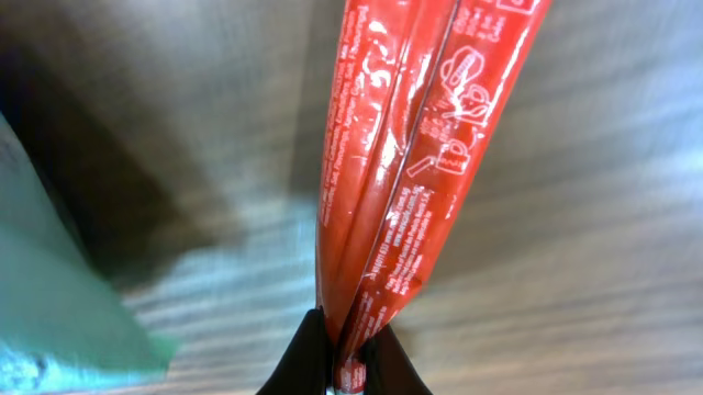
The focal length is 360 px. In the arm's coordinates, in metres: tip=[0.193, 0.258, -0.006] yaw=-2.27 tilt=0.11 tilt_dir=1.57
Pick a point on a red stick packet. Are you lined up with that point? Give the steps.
Red stick packet: pixel (433, 53)
Where the gripper would land: (347, 327)
Error right in the image: about 0.014 m
Error up in the image: about 0.068 m
Image right, in the arm's axes = (cos(yaw), sin(yaw)) = (cos(-2.27), sin(-2.27)) = (-0.644, -0.765)
Image up, in the arm's axes = (-sin(yaw), cos(yaw)) = (0.765, -0.644)
Move = error right * image right + error up * image up = 0.014 * (-0.644, -0.765) + 0.068 * (0.765, -0.644) = (0.043, -0.055) m
Goal = tip + move = (0.193, 0.258) + (0.043, -0.055) = (0.236, 0.203) m
Distance to move = sqrt(0.043^2 + (-0.055)^2) = 0.070 m
Lined up (within 0.02 m)? 0.070 >= 0.02, so no
